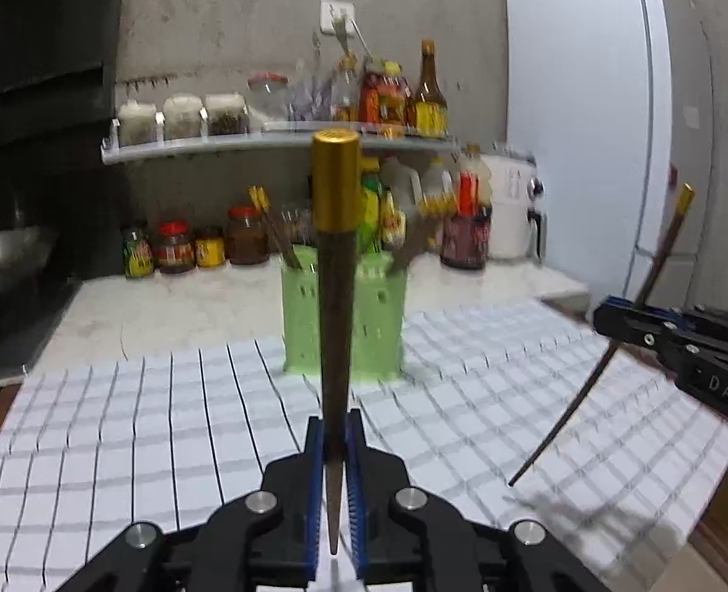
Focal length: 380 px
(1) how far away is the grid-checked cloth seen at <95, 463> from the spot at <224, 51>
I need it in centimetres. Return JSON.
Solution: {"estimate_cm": 83.7}
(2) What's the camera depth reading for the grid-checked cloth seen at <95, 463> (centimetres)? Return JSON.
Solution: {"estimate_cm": 26.3}
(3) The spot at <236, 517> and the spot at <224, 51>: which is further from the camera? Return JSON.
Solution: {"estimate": "spot at <224, 51>"}
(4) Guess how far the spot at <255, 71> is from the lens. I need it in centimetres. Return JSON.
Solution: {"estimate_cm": 74.5}
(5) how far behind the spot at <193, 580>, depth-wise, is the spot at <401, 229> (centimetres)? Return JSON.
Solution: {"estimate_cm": 87.5}
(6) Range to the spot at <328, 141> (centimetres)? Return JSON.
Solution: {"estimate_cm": 5.7}
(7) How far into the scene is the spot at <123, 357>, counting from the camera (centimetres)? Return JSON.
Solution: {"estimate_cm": 45.0}
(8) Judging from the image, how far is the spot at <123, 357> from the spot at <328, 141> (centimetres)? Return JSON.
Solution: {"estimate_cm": 52.2}
